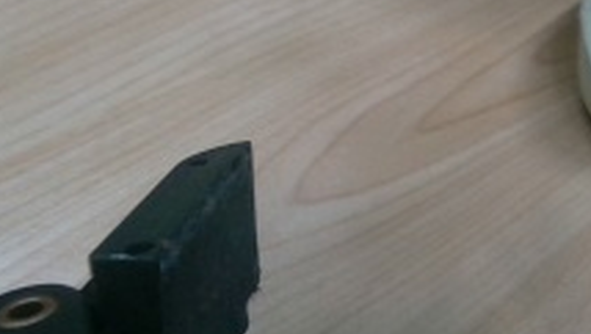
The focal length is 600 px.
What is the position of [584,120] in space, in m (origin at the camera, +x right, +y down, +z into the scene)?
(0.083, -0.014, 0.162)

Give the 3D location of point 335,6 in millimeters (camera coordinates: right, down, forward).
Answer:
(13, -49, 183)

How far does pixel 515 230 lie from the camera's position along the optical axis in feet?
0.457

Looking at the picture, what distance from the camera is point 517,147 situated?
0.506 ft

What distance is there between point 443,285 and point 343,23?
0.284 feet

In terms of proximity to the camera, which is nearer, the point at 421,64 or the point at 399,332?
the point at 399,332

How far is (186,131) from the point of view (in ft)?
0.501

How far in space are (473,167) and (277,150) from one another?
0.164 ft

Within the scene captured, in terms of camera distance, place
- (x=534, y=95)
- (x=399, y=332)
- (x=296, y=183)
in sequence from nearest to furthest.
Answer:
(x=399, y=332)
(x=296, y=183)
(x=534, y=95)

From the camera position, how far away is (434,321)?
0.126 metres

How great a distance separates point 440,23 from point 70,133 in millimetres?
108

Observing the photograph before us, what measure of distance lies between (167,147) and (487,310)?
84 mm

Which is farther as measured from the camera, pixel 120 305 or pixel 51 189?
pixel 51 189

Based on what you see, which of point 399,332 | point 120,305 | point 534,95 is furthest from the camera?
point 534,95

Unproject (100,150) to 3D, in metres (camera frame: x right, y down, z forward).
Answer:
(-0.044, -0.004, 0.148)

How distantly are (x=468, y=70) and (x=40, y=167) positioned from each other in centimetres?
11.3

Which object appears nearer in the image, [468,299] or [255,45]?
[468,299]

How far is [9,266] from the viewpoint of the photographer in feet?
0.430

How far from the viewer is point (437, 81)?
0.167 metres

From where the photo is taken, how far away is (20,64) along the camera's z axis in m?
0.163

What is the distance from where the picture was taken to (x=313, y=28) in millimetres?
177

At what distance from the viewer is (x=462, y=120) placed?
15.9cm
